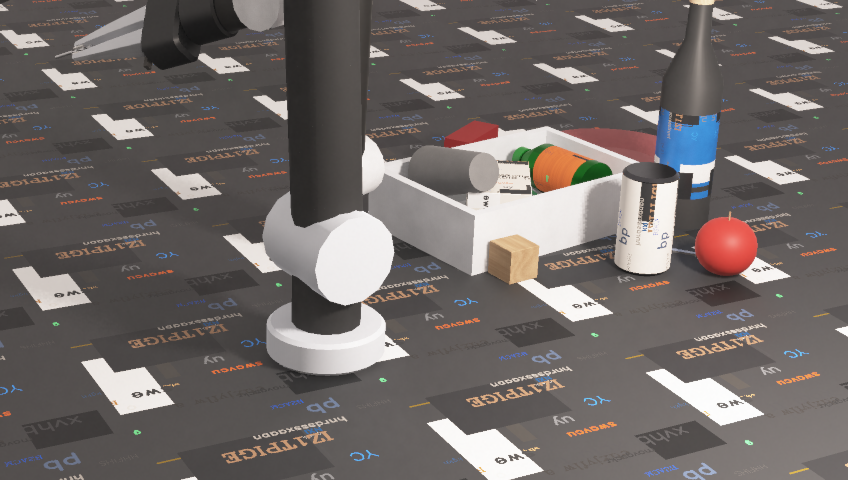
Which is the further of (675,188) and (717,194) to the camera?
(717,194)

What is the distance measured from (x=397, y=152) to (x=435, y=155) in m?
0.313

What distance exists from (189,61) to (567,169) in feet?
1.592

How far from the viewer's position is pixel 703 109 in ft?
6.397

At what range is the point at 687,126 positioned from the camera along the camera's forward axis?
1.958 metres

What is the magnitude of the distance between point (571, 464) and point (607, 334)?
0.943ft

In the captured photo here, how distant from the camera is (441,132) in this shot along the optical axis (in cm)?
233.0

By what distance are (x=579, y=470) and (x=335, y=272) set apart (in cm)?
31.1

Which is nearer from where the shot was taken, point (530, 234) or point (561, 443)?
point (561, 443)

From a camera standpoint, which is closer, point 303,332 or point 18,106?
point 303,332

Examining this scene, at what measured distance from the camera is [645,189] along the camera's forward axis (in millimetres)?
1818

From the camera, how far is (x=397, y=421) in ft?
4.954

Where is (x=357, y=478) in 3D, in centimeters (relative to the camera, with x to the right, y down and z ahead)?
(-5.9, 21.2, 141.0)

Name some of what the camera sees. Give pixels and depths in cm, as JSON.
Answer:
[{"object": "bottle", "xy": [559, 167], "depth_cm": 198.7}, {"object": "cup", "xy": [453, 170], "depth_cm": 189.5}]

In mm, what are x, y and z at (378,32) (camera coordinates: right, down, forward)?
(-82, -373, 2846)

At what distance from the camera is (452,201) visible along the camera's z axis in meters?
1.853

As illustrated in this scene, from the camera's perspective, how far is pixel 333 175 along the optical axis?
1.533 meters

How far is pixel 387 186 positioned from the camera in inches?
76.18
